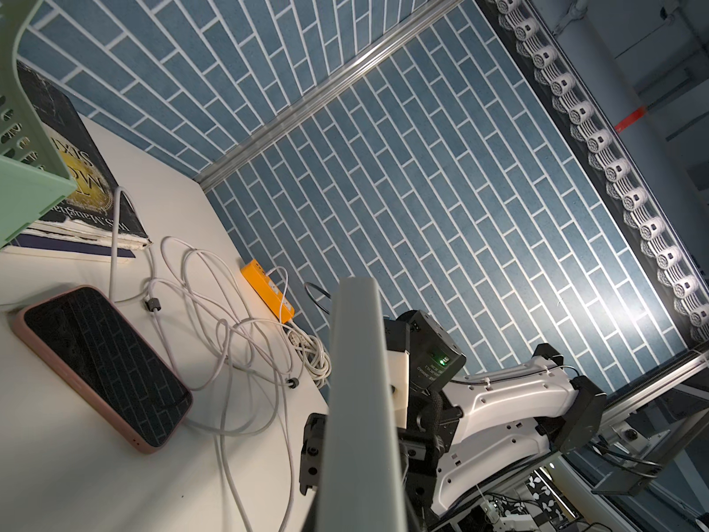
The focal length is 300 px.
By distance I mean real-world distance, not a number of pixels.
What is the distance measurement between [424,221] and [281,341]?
16.69 inches

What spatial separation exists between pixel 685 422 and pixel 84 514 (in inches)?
35.57

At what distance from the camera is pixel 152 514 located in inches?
8.89

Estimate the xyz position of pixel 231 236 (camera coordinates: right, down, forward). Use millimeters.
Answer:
(-316, -66, 772)

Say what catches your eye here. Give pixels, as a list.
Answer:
- charging cable (113, 240)

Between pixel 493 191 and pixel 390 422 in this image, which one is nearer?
pixel 390 422

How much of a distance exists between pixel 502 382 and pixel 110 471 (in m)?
0.392

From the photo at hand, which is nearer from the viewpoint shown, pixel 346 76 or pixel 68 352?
pixel 68 352

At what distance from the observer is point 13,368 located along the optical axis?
8.06 inches

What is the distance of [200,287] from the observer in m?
0.468

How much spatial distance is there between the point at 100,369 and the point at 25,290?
0.270 ft

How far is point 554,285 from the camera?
70.1 centimetres

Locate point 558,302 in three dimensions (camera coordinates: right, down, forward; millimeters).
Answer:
(491, 83, 700)

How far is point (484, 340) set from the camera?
715 millimetres

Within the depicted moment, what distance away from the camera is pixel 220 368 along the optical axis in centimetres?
39.4

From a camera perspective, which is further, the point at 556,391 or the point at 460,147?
the point at 460,147

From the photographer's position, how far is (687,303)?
2.200 feet

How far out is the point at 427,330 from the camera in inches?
10.78
